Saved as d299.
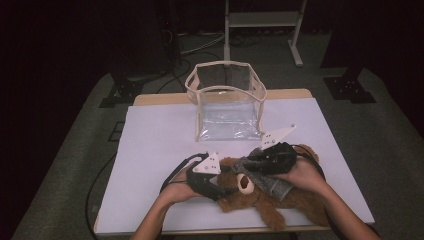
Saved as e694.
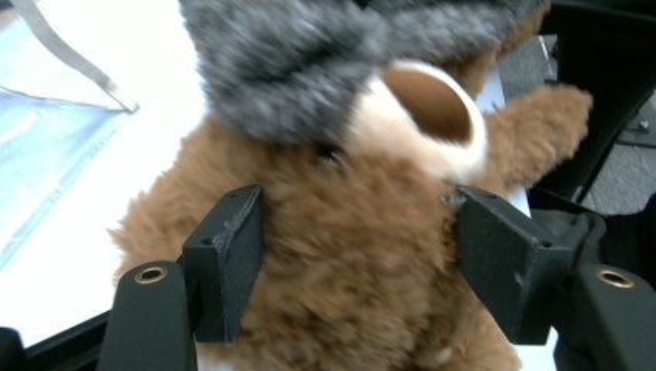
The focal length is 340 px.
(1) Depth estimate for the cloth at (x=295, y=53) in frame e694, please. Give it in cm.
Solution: Approximately 8.0cm
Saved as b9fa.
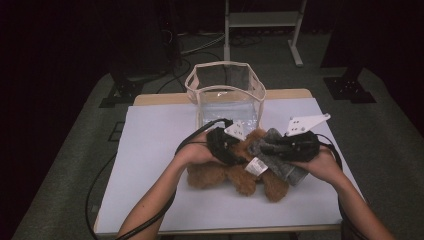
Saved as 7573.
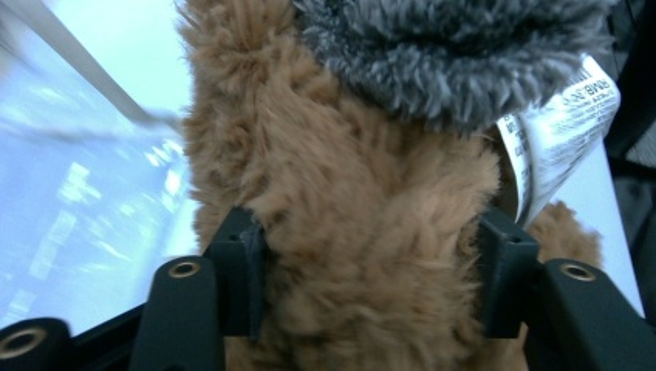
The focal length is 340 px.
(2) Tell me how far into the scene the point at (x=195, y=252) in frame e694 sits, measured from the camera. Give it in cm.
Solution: Approximately 6.5cm
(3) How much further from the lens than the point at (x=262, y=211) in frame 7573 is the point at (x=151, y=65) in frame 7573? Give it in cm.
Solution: Approximately 22.4cm
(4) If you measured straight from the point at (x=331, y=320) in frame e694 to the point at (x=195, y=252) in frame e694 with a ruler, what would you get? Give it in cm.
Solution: Approximately 4.0cm
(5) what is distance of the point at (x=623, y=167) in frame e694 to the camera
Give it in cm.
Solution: Approximately 101.6cm
